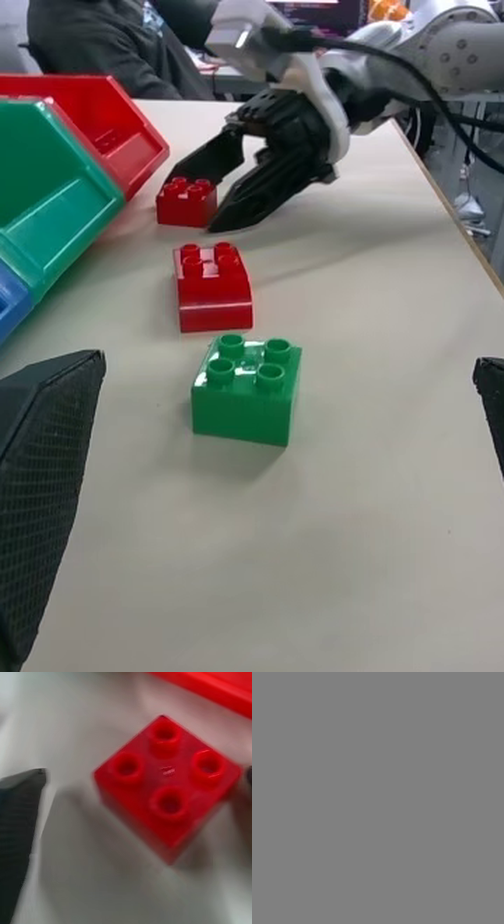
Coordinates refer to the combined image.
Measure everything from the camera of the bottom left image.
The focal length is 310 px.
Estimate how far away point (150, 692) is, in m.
0.126
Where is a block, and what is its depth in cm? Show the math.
Pixel: (166, 785)
Endpoints: (122, 747), (207, 818)
Span in pixels = √((207 − 122)² + (818 − 747)²) = 111 px
Real span ≈ 3.2 cm
Depth = focal length × real span / span in pixels = 310 × 3.2 / 111 = 8.9 cm
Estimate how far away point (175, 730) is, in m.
0.093
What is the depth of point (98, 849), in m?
0.097
